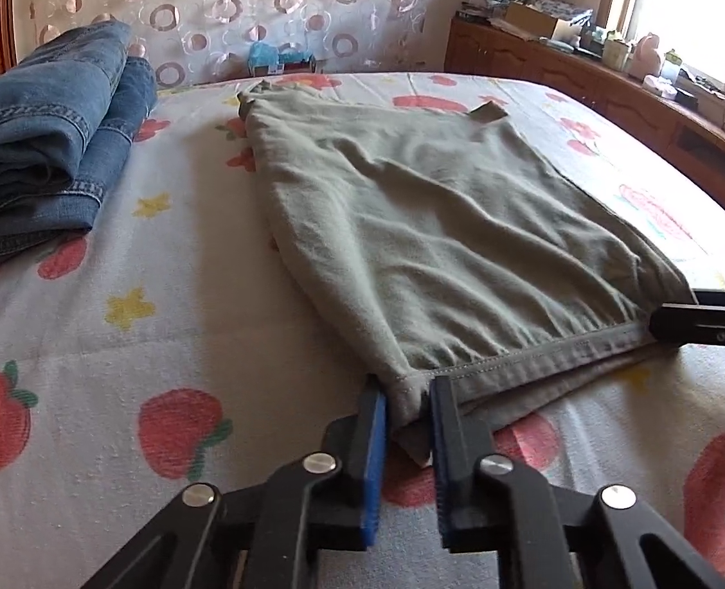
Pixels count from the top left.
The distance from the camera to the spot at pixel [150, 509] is 99 millimetres.
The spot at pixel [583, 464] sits 117 millimetres from the camera.
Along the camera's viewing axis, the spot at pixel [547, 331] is 148 millimetres out.
